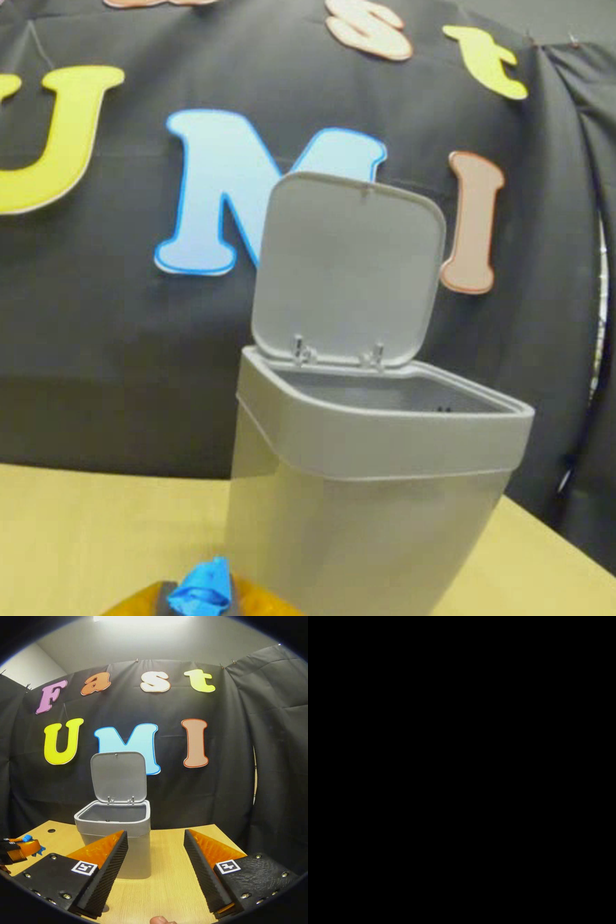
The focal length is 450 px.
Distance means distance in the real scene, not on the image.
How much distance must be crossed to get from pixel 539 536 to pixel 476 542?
0.47m

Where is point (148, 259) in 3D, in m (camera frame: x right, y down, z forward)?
(-0.248, -0.092, 0.670)

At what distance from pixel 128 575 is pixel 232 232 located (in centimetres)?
58.8

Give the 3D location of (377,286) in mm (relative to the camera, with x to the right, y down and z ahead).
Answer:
(81, -29, 507)

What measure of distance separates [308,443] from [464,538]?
193mm

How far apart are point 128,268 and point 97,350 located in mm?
161

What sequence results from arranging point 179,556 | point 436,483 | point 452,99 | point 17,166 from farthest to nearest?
1. point 452,99
2. point 17,166
3. point 179,556
4. point 436,483

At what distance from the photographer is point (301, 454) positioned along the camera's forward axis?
0.26 meters

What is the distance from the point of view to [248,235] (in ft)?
2.34

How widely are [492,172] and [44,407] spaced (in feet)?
3.45

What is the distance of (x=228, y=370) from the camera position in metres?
0.73

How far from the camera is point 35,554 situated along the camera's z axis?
37.1cm

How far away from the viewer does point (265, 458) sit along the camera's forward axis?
1.076ft

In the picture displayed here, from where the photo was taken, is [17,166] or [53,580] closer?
[53,580]

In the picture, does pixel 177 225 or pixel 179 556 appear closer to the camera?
pixel 179 556

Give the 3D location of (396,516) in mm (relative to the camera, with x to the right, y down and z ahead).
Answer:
(71, 160, 279)

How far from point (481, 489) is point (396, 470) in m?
0.10

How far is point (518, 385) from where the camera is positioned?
3.151 feet

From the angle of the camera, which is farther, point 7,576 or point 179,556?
point 179,556

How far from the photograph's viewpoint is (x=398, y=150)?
0.82 meters

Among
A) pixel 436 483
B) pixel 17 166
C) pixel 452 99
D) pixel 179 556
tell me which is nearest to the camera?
pixel 436 483

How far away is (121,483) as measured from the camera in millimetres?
629

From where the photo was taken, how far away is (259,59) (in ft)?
2.36
